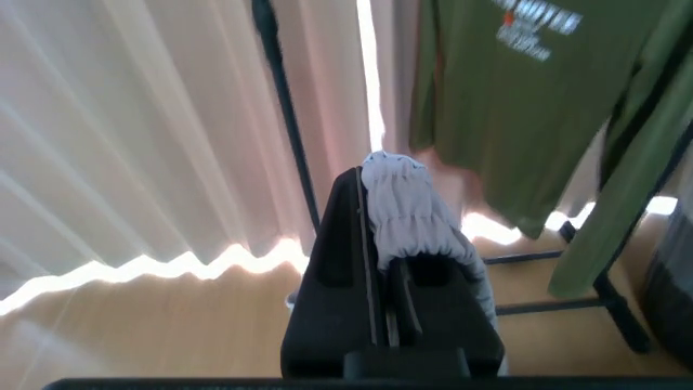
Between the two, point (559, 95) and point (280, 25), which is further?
point (280, 25)

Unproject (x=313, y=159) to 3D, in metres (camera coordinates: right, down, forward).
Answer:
(-0.073, -0.083, 0.912)

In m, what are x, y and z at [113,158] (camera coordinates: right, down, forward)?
(-0.540, -0.078, 0.835)

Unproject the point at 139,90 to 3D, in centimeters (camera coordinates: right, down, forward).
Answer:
(-42.9, -21.5, 74.9)

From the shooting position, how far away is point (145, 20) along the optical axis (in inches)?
24.31

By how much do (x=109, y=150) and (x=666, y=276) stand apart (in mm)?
1296

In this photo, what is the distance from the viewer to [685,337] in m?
0.776

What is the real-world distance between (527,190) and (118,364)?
1.173m

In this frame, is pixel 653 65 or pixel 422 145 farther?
pixel 422 145

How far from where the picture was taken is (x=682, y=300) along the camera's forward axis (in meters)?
0.757

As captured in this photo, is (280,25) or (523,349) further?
(523,349)

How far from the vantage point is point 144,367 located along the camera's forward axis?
1.007m

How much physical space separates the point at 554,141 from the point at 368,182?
1.728 ft

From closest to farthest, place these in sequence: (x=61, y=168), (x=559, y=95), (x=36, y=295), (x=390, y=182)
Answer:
(x=390, y=182) < (x=559, y=95) < (x=61, y=168) < (x=36, y=295)

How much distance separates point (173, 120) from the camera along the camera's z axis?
2.601ft

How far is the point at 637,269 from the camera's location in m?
0.936

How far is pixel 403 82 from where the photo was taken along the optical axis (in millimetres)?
735

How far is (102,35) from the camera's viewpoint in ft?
2.177

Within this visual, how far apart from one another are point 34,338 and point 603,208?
5.106 ft

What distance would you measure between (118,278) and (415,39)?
121.6 centimetres

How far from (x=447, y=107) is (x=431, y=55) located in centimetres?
10.2

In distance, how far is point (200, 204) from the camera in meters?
1.010

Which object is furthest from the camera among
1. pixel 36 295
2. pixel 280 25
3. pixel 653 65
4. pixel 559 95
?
pixel 36 295
